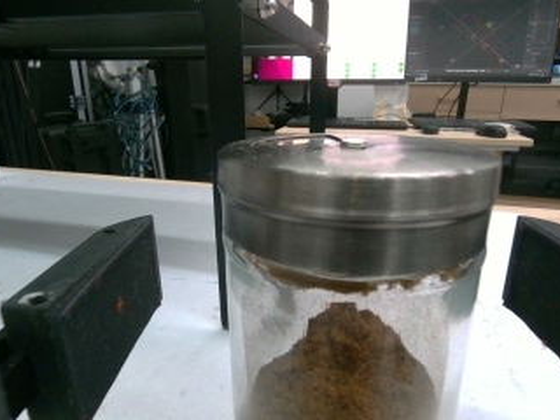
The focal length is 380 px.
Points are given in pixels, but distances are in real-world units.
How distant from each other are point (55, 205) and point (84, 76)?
2.371 meters

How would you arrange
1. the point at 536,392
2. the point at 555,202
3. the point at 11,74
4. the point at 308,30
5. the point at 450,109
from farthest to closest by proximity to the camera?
the point at 555,202
the point at 450,109
the point at 11,74
the point at 308,30
the point at 536,392

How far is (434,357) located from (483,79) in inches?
62.76

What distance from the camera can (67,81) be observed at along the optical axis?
227.9 cm

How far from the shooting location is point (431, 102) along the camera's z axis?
6.456 feet

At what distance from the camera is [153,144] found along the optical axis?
95.24 inches

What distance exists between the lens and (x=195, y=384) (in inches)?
5.93

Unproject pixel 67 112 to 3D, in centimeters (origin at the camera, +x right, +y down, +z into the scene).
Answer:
(-113.6, -52.1, 207.2)

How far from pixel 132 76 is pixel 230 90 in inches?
100.57

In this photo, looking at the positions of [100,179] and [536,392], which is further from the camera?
[100,179]

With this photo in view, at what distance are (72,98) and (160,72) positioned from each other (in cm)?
53.9

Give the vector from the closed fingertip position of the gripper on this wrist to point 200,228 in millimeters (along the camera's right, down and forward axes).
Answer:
(-78, 9, 202)

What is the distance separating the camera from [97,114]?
2506mm

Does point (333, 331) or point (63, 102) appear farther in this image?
point (63, 102)

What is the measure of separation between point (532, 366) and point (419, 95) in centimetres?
204.4

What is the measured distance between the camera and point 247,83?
3131 mm

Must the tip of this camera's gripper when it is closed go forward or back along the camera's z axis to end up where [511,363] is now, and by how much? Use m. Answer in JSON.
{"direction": "forward", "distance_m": 0.045}

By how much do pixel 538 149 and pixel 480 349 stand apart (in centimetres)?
250.5

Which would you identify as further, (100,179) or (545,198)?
(545,198)

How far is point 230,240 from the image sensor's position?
6.5cm

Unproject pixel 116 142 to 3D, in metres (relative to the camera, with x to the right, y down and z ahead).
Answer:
(-0.898, -0.372, 2.128)

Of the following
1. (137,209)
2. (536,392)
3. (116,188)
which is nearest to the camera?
(536,392)

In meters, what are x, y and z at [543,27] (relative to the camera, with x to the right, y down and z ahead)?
(0.923, -0.641, 1.283)

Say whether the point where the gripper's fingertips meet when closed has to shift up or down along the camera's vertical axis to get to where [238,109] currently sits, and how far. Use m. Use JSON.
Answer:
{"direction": "up", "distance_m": 0.046}

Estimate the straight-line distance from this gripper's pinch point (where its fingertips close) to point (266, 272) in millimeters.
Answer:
55

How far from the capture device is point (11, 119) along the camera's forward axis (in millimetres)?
1326

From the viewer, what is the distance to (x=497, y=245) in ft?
0.906
